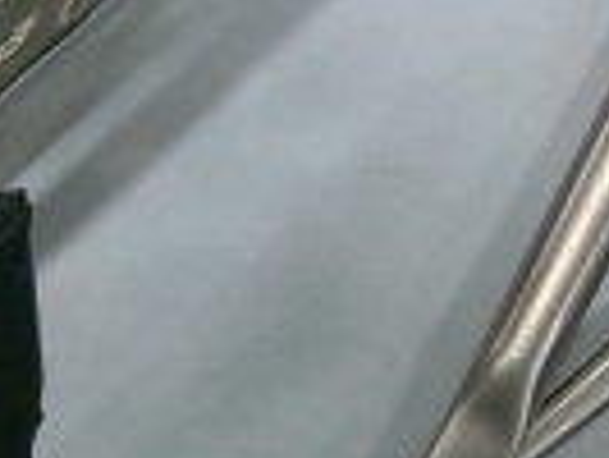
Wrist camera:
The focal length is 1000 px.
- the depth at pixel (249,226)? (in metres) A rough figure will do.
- Around 0.16m.
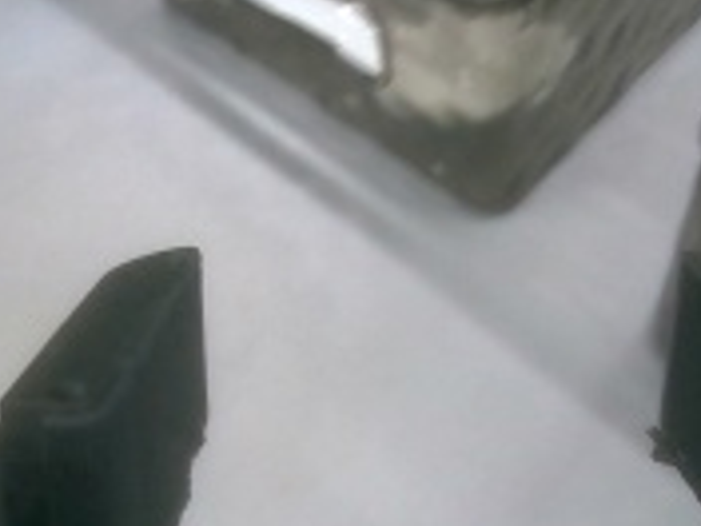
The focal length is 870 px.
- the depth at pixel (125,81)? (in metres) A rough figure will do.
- Around 0.28m.
